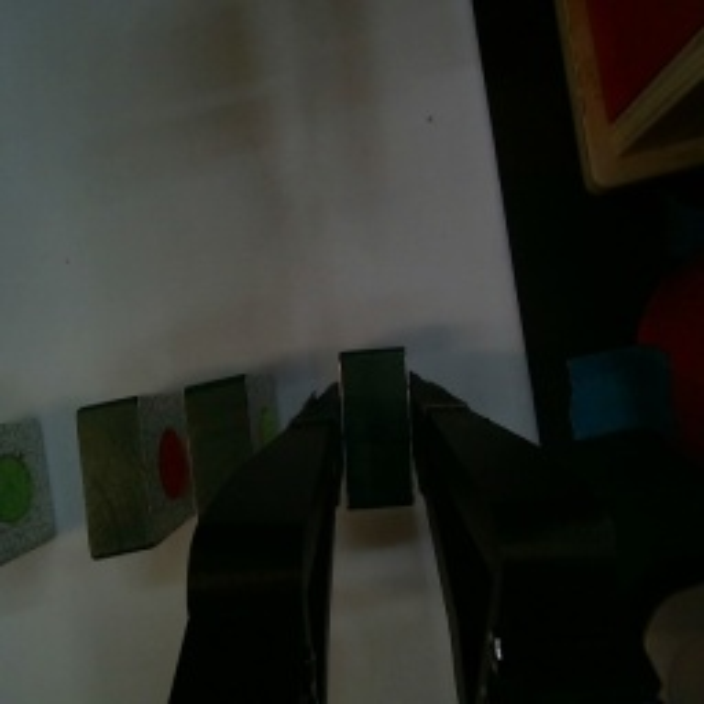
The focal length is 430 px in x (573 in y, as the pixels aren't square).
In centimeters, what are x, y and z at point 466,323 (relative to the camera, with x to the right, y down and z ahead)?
(4.2, -0.8, 16.2)

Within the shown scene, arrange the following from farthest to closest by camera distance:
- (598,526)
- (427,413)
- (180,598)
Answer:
(180,598), (427,413), (598,526)

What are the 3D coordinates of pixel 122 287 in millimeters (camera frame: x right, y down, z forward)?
(-94, -20, 173)

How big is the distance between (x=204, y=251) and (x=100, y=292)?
4.5 centimetres

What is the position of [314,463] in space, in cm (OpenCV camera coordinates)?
(-0.9, 1.8, 9.3)

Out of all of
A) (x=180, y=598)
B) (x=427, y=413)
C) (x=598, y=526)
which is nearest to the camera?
(x=598, y=526)

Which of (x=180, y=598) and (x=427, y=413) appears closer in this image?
(x=427, y=413)

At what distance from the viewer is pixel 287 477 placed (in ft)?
0.29

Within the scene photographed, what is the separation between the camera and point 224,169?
17.2 centimetres

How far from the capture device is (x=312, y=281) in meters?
0.17

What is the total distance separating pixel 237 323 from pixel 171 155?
2.32 inches

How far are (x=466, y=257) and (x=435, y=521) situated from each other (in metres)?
0.08

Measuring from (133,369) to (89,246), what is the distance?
4.3 centimetres

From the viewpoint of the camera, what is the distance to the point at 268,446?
99 millimetres

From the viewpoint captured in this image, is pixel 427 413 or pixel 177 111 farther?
pixel 177 111

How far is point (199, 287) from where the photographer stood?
0.562 ft

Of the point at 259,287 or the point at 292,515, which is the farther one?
the point at 259,287

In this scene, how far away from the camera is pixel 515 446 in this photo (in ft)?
0.30

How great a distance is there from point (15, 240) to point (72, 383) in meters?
0.05

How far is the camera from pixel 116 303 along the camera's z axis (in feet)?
0.57

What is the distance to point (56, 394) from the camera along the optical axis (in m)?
0.17

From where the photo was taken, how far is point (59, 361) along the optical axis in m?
0.17
